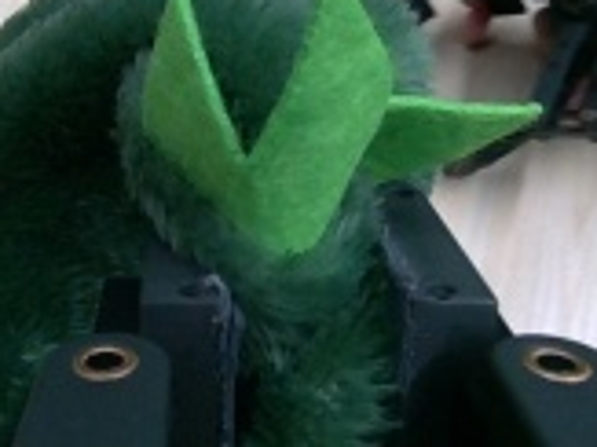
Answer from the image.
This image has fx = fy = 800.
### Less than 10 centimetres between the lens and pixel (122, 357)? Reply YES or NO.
YES

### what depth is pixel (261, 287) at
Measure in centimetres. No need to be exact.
9 centimetres

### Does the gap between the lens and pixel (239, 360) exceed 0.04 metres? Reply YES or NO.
YES

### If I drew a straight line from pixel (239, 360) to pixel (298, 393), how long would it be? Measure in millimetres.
7 millimetres

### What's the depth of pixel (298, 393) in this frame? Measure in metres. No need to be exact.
0.08 metres

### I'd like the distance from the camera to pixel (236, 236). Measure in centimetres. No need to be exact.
9 centimetres

